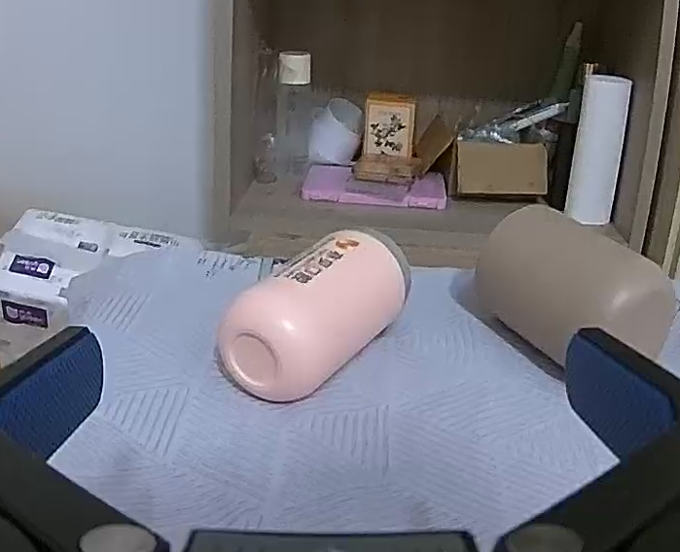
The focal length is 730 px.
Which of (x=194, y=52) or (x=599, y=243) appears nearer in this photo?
(x=599, y=243)

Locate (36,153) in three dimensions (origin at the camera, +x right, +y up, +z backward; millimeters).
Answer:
(-540, 207, -1201)

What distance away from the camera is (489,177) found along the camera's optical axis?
0.892 meters

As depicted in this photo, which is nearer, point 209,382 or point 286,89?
point 209,382

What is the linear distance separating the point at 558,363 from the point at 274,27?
2.316ft

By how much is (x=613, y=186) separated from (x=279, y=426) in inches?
25.02

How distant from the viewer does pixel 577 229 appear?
0.413m

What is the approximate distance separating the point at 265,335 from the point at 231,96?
49.5 cm

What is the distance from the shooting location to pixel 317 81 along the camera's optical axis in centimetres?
102.2

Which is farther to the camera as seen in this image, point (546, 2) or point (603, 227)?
point (546, 2)

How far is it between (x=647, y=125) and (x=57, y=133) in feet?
3.102

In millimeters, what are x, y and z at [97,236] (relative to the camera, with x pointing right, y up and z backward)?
(-355, 52, -1027)

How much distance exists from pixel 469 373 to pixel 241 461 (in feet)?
0.470

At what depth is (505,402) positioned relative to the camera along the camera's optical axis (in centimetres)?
37.7

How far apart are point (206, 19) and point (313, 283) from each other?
2.762ft

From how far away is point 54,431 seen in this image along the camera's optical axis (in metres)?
0.123

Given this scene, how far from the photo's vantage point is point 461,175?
89.0 cm

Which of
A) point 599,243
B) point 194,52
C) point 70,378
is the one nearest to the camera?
point 70,378

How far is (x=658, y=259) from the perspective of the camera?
77.1 centimetres

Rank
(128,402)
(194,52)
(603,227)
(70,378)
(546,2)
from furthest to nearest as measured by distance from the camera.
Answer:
(194,52), (546,2), (603,227), (128,402), (70,378)

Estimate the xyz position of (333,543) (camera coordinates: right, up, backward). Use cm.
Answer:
(-0.1, -2.5, -6.5)

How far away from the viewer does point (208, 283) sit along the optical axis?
484mm

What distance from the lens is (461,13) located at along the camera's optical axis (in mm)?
970
